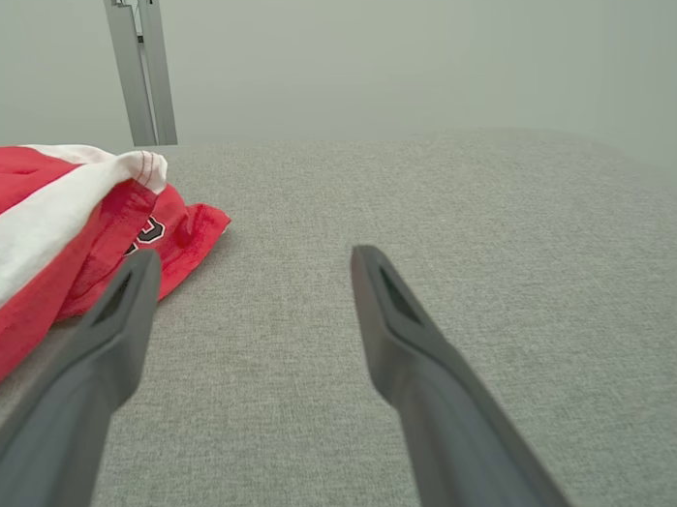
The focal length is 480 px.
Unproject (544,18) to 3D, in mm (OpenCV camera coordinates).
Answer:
(301, -348, 751)

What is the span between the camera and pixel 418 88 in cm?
78.0

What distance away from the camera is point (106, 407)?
74 millimetres

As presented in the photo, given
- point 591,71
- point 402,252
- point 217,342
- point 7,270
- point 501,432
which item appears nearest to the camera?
point 501,432

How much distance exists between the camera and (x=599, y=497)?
0.688 ft

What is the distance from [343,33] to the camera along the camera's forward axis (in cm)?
71.0

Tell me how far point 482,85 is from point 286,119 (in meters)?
0.312

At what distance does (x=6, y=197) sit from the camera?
212 millimetres

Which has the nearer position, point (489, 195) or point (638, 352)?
point (638, 352)

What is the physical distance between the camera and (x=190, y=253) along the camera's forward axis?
279 mm

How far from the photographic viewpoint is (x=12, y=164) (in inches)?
10.37

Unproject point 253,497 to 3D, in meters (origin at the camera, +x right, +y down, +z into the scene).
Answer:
(-0.033, 0.096, 0.189)

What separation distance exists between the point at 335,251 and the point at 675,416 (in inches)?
7.05

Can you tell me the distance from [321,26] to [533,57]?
331mm

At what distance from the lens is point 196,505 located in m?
0.184

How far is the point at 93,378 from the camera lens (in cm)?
7.0

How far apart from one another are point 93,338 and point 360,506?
151 mm

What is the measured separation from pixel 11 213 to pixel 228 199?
0.562 ft

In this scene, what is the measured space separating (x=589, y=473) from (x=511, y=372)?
0.050 meters

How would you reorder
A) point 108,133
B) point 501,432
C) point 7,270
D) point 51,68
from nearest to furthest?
point 501,432
point 7,270
point 51,68
point 108,133

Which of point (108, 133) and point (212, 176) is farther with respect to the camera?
point (108, 133)

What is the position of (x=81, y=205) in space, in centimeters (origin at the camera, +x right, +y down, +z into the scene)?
(-12.6, -2.3, 21.6)

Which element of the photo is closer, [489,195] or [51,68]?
[489,195]
